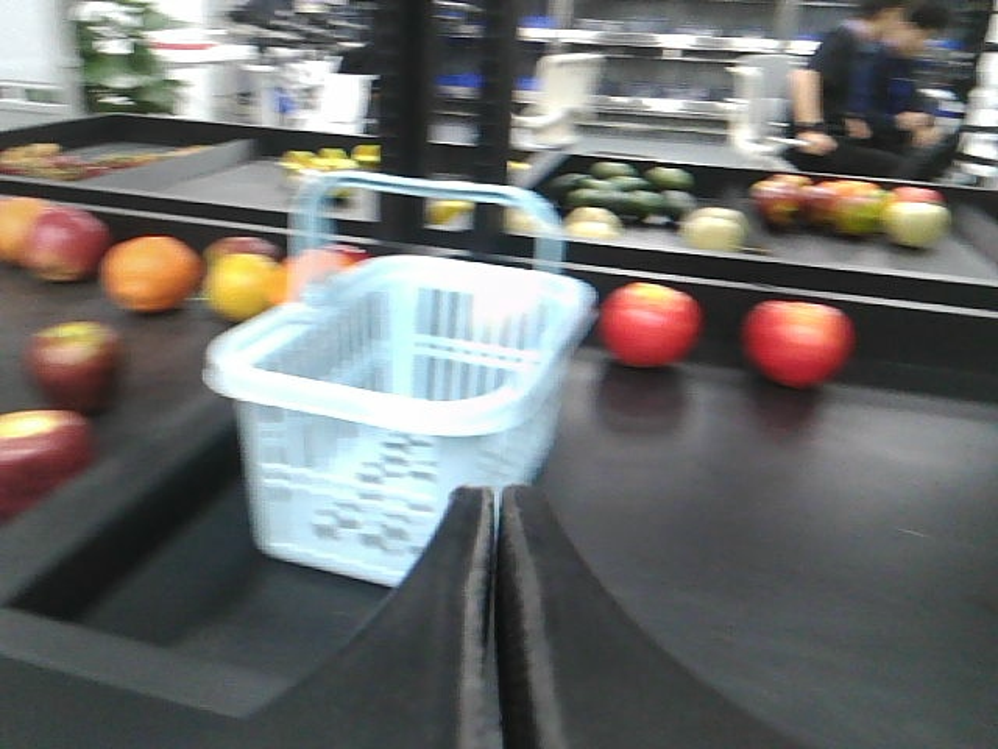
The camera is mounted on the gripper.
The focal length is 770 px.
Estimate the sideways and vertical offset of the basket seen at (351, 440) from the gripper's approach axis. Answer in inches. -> The alignment correction needed for the basket seen at (351, 440) in the end effector's frame is 3.2 in to the left and 5.7 in down.
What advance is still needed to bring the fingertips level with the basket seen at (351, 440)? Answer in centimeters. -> The approach depth from the fingertips to the basket seen at (351, 440) is about 30.9 cm.
